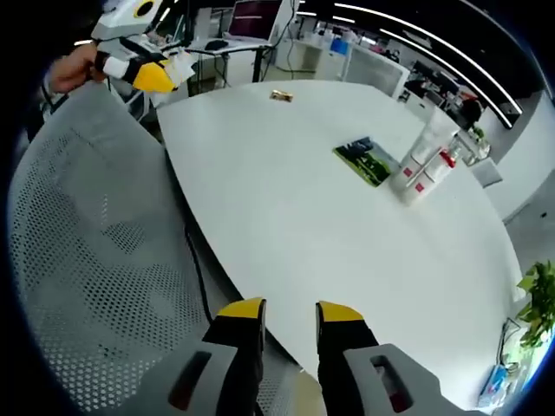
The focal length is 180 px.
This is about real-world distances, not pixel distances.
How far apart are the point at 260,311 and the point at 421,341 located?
0.887 feet

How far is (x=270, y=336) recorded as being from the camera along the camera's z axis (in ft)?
0.55

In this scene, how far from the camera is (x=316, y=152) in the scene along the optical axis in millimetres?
326

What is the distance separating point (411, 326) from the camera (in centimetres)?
18.6

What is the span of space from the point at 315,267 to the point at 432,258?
9.17 inches

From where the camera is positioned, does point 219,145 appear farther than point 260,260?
Yes

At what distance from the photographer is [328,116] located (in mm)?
424

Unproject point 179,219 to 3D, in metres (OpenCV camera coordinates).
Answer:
(-0.154, 0.004, 0.225)

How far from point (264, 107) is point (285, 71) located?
3.44 meters

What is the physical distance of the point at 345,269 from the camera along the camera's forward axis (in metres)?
0.22

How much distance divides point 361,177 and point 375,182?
28 mm

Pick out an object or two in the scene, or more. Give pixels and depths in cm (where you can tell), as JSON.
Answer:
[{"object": "round white table", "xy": [285, 208], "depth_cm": 25.0}, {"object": "small gold packet", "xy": [280, 95], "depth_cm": 44.8}, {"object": "small white strip", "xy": [179, 63]}]

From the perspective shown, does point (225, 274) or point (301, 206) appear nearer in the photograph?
point (225, 274)

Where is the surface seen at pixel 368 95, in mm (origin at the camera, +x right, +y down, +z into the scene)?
(378, -573, 668)

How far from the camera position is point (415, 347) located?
167mm

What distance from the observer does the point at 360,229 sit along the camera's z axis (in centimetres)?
25.5

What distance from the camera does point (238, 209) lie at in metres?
0.24

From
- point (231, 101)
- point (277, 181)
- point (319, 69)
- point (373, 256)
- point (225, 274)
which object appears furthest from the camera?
point (319, 69)
